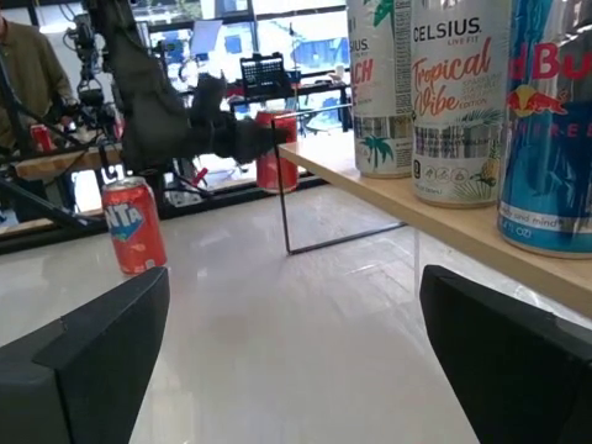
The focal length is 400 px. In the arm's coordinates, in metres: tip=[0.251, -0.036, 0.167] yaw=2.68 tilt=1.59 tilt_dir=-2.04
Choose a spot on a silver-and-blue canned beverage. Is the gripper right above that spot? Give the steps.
Silver-and-blue canned beverage: pixel (585, 42)
Where the gripper would land: below the picture
Offset right in the picture ~ 0.109 m
Offset up in the picture ~ 0.057 m
Picture right, in the arm's axes = (cos(yaw), sin(yaw)) = (cos(2.68), sin(2.68)) = (-0.895, 0.445)
Picture up, in the arm's axes = (-sin(yaw), cos(yaw)) = (-0.445, -0.895)
Move = offset right * picture right + offset up * picture up = 0.109 * (-0.895, 0.445) + 0.057 * (-0.445, -0.895) = (-0.123, -0.003) m
Target = tip + move = (0.251, -0.036) + (-0.123, -0.003) = (0.128, -0.039) m
Distance to move = sqrt((-0.123)**2 + (-0.003)**2) = 0.123 m
Lined up (within 0.02 m)? 0.123 >= 0.02, so no
